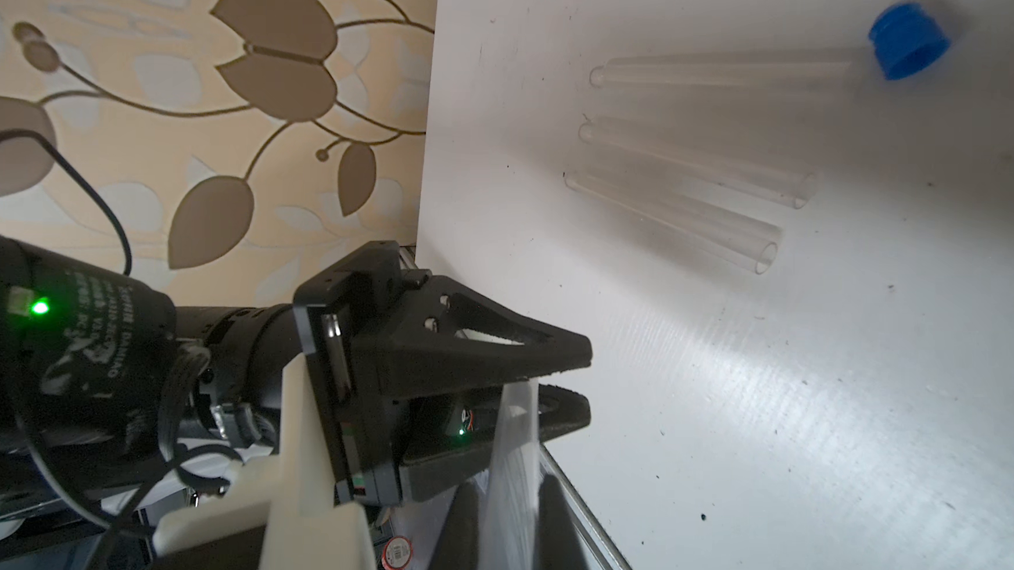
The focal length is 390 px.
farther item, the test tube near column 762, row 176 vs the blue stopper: test tube
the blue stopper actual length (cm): 2
